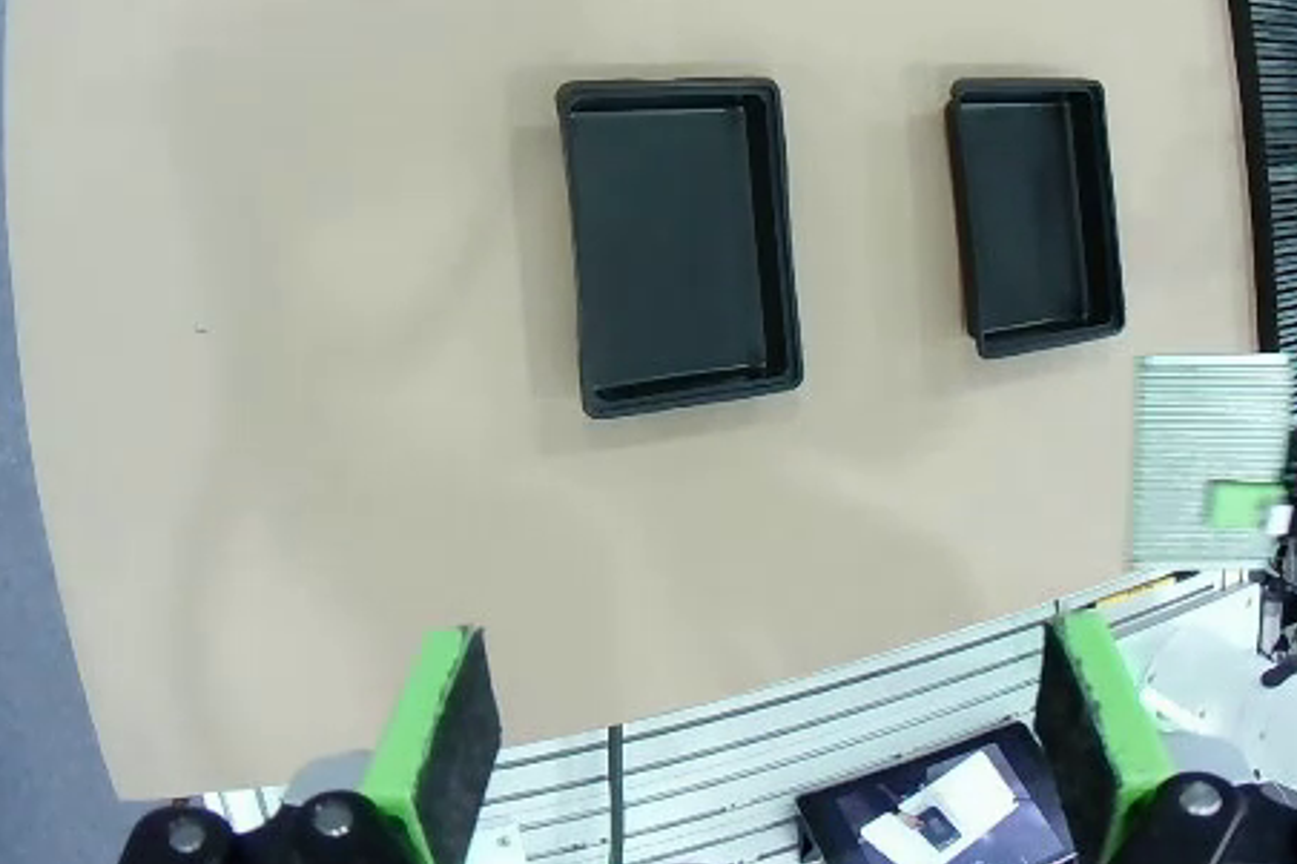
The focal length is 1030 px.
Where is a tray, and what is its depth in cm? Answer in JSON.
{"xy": [687, 302], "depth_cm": 62.8}
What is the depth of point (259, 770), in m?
0.529
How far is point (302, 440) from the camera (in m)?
0.538
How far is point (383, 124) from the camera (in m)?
0.547
